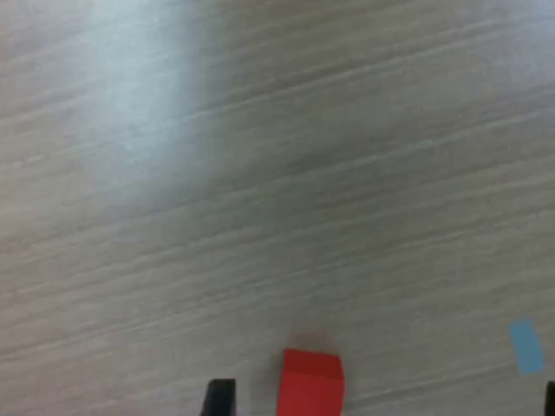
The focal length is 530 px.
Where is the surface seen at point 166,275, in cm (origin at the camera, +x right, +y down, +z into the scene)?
(-5.0, 2.9, 23.8)

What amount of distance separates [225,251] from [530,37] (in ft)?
0.509

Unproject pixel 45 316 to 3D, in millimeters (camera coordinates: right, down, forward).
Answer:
(-105, 49, 244)

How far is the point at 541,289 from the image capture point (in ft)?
0.751

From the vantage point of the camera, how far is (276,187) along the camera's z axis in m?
0.231

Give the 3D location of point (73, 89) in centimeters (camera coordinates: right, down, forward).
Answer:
(-8.8, -5.2, 23.2)

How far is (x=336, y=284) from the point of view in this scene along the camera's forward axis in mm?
234

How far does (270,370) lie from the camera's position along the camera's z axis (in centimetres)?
24.0

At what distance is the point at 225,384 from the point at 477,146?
0.486ft

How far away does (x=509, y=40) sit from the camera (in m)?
0.219

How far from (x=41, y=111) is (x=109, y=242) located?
0.064 m

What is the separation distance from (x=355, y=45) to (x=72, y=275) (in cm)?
16.0

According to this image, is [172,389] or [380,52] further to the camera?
[172,389]

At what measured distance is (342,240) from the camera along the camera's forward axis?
0.232m

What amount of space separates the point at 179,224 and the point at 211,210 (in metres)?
0.016

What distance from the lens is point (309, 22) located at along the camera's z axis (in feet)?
0.730

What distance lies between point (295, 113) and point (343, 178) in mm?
35

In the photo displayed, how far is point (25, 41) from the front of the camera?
0.231m

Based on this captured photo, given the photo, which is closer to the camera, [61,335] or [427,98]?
[427,98]

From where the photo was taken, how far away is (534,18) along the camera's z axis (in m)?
0.217
